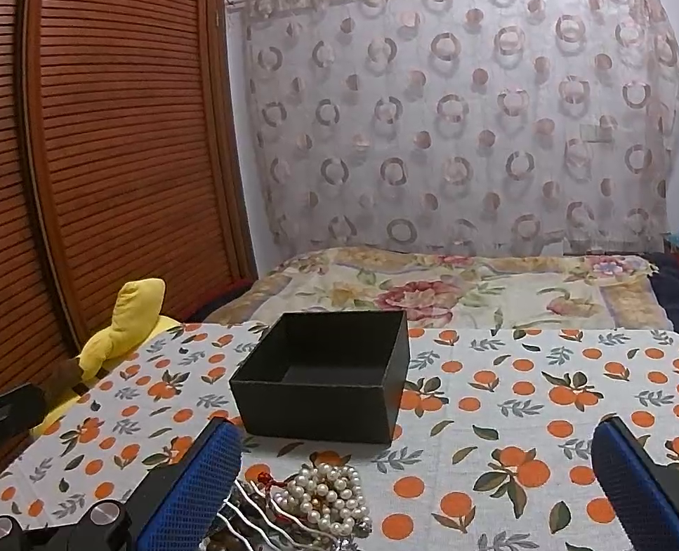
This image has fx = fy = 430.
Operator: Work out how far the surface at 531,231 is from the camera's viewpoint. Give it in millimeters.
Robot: 2076 mm
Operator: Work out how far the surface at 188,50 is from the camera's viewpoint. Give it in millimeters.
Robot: 1241 mm
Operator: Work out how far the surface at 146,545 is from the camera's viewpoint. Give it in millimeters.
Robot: 65 mm
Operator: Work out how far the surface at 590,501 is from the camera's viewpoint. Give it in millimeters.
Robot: 219 mm
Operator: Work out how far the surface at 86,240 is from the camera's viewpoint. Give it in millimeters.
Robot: 929 mm
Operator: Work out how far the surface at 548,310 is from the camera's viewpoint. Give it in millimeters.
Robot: 1075 mm
